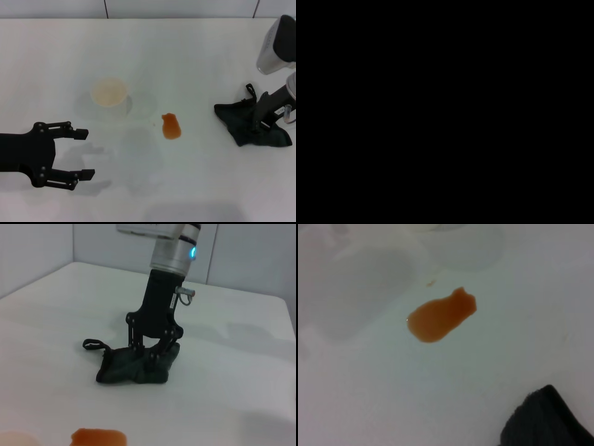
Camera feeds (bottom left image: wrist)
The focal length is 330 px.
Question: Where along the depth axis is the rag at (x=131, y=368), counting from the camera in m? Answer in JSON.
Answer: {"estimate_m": 0.473}

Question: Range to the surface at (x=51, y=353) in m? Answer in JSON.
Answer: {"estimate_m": 0.526}

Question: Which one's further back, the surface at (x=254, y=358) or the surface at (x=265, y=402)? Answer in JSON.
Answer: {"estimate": "surface at (x=254, y=358)"}

